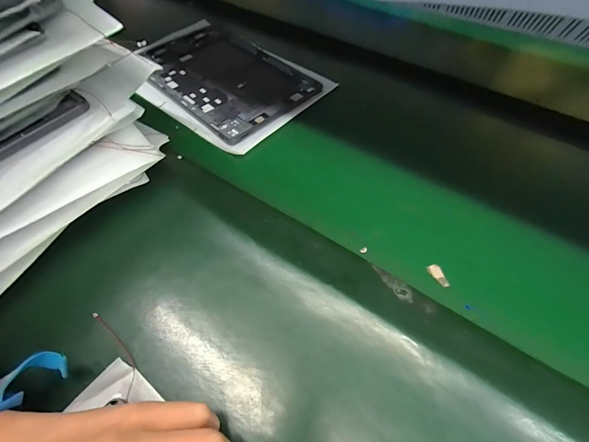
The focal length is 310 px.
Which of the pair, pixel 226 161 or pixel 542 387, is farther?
pixel 226 161

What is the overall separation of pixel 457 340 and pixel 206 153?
0.309 m

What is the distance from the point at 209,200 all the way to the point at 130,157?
0.082 meters

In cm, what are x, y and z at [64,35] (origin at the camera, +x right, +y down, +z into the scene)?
(-17.2, -13.9, 22.9)

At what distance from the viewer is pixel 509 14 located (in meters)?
0.316

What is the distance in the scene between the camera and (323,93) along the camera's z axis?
43.0 centimetres

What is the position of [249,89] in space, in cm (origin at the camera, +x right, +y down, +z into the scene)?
(-6.3, -18.4, 43.0)

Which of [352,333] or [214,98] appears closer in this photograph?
[352,333]

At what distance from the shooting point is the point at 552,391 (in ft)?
0.717

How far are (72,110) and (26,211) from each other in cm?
9.4

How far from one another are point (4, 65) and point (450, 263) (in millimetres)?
404

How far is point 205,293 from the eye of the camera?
0.264 meters

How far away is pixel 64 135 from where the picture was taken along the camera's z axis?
0.870 feet

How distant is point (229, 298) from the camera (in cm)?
26.2

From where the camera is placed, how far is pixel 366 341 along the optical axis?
238mm

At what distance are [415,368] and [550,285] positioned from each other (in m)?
0.182

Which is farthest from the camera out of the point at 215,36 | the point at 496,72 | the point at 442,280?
the point at 496,72

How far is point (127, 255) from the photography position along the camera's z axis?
327 mm

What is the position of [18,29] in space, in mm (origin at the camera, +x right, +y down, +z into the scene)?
(-184, -127, 204)

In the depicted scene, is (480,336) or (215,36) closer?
(480,336)

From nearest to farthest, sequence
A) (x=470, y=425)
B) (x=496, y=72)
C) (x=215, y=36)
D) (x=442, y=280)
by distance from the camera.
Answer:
(x=470, y=425) < (x=442, y=280) < (x=215, y=36) < (x=496, y=72)

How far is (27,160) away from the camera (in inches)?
9.79

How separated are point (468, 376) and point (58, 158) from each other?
1.216ft
